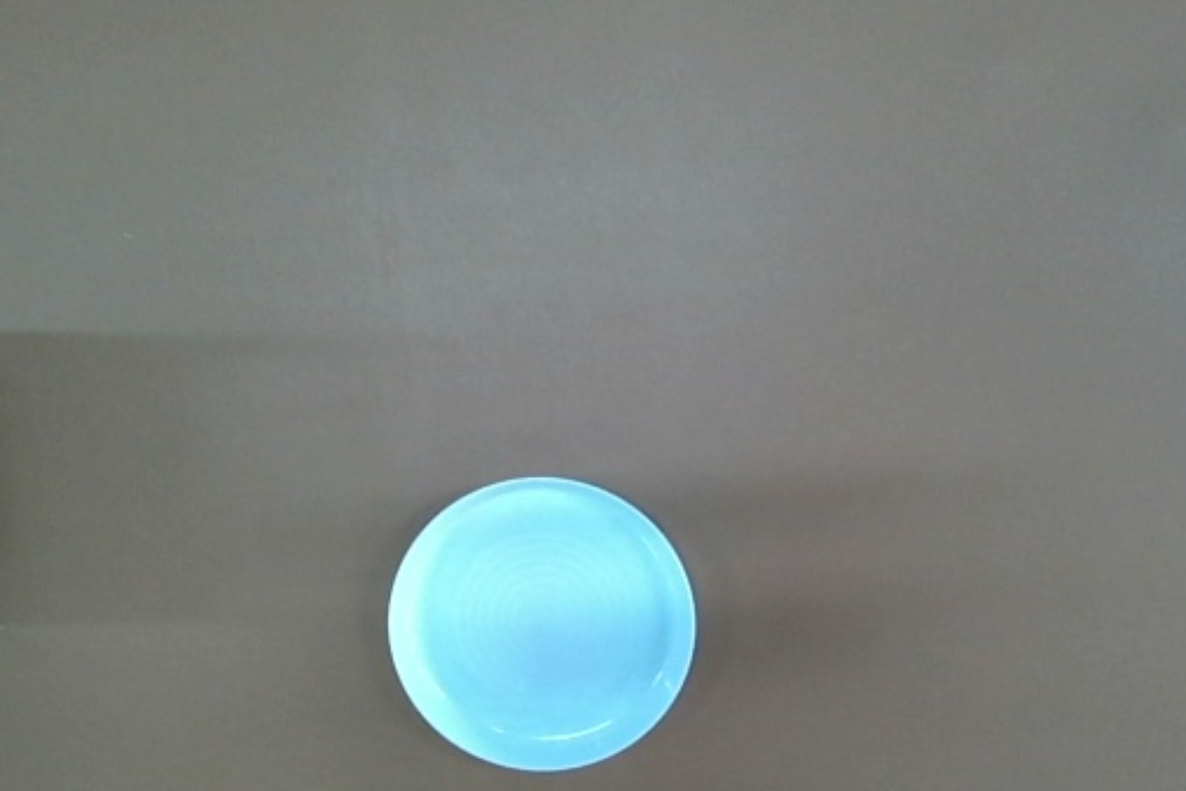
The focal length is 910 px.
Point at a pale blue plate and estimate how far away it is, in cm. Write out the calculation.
Position in the image: (541, 607)
Endpoints: (405, 556), (677, 692)
Span in the image = √((677 - 405)² + (692 - 556)²) = 304 px
Real span ≈ 18.3 cm
Depth = focal length · real span / span in the image = 910 · 18.3 / 304 = 54.8 cm
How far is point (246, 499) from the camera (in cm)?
54.1
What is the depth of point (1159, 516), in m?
0.557
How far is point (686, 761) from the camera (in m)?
0.580
